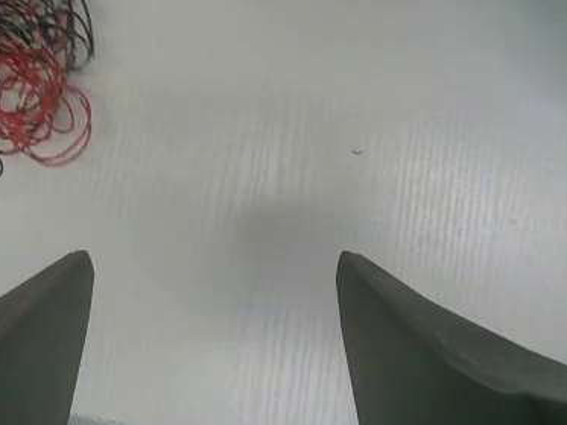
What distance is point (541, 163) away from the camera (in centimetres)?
29.4

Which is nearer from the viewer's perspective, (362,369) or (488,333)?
(488,333)

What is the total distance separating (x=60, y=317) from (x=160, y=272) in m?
0.192

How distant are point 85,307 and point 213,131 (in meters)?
0.173

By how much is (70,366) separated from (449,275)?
0.698ft

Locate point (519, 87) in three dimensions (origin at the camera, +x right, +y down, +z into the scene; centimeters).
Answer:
(11.1, -6.0, 29.3)

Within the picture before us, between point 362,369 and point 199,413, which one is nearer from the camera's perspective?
point 362,369

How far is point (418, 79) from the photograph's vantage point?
296 mm

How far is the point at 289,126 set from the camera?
0.986 feet

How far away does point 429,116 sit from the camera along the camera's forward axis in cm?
29.6

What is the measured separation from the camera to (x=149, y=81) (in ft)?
0.997

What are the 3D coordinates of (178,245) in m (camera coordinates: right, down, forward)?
(-0.055, 0.016, 0.307)

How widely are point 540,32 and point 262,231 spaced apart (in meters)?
0.162

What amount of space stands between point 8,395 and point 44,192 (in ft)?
0.788

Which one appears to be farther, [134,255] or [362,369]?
[134,255]

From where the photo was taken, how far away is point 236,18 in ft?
0.985

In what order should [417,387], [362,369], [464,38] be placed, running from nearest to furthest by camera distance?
[417,387] < [362,369] < [464,38]

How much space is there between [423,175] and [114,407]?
0.201 meters

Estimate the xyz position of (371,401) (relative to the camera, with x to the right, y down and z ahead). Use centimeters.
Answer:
(1.7, 3.8, 12.2)

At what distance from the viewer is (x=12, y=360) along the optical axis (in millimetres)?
91

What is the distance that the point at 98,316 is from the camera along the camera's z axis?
31.1cm

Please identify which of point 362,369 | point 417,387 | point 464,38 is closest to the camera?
point 417,387

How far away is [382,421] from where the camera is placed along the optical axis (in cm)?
11.5
